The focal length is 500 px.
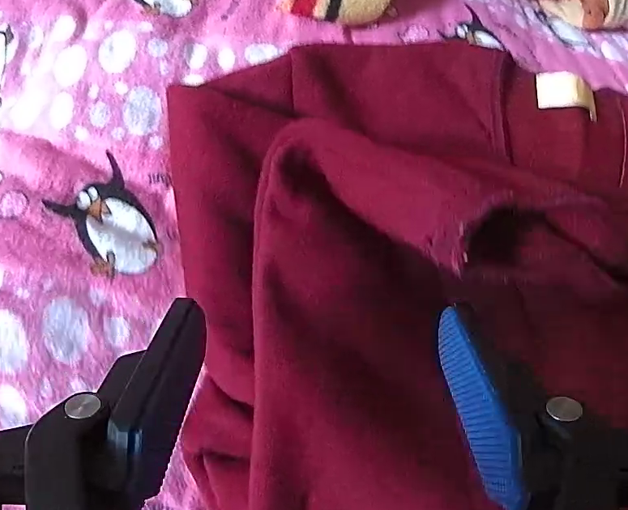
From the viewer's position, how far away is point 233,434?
0.522 ft

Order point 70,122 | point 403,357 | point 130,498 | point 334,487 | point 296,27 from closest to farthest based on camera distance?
point 130,498, point 334,487, point 403,357, point 70,122, point 296,27

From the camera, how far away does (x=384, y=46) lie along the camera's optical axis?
22.1cm

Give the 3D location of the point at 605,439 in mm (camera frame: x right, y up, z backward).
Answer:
(47, -32, -68)

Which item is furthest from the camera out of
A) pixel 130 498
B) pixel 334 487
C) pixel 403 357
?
pixel 403 357

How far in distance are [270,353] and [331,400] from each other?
0.026 m

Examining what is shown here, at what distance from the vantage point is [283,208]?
0.579 feet

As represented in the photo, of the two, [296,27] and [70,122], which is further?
[296,27]

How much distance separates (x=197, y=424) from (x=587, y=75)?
0.308m

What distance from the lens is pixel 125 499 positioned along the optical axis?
0.067 meters

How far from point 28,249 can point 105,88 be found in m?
0.083

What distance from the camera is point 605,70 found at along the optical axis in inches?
11.52

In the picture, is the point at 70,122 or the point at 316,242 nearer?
the point at 316,242

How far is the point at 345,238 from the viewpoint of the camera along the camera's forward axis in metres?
0.180

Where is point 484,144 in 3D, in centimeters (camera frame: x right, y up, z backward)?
(8.5, 5.4, -23.5)

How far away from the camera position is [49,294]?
0.171 m

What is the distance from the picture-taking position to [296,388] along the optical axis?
0.160 m

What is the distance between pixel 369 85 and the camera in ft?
0.722

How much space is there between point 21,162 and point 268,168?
0.113 m

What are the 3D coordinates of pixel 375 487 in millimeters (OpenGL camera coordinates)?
(20, -79, -155)

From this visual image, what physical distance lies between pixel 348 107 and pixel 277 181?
6.3cm

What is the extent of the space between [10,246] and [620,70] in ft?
1.284

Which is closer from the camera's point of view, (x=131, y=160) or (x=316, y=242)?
(x=316, y=242)
